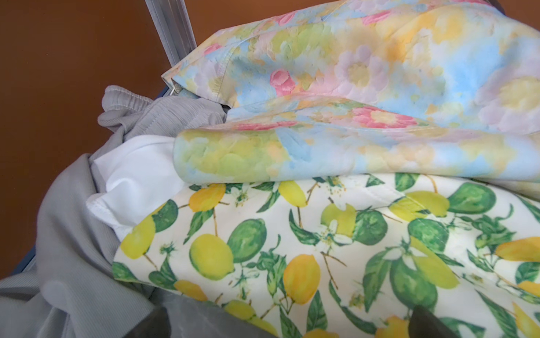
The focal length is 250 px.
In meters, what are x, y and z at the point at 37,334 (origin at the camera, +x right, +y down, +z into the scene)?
(-0.133, 0.089, 0.150)

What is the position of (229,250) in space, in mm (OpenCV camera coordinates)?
(-20, 39, 126)

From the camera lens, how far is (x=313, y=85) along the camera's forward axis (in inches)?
9.79

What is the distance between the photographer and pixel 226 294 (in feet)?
0.409

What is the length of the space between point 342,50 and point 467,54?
0.304 feet

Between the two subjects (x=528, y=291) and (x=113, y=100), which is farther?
(x=113, y=100)

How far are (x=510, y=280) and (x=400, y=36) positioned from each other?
16.6 cm

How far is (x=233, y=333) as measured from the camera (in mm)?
168

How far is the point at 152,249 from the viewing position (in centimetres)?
13.9

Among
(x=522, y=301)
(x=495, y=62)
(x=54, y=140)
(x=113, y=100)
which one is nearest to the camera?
(x=522, y=301)

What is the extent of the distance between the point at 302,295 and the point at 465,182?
0.315 feet

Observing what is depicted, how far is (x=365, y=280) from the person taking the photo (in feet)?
0.371

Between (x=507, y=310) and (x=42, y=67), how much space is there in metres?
0.406

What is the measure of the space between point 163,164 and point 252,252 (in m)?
0.076

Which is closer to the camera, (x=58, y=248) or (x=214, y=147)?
(x=214, y=147)

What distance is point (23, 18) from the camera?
25.6 centimetres

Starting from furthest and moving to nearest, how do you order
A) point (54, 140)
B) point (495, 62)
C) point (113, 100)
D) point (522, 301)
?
1. point (54, 140)
2. point (113, 100)
3. point (495, 62)
4. point (522, 301)

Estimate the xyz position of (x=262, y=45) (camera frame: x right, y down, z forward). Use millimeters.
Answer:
(-6, -109, 241)

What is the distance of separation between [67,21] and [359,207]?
0.358 meters

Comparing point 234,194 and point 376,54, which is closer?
point 234,194

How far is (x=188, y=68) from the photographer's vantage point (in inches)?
11.18

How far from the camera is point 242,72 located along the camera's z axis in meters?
0.268

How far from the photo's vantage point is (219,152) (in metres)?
0.124
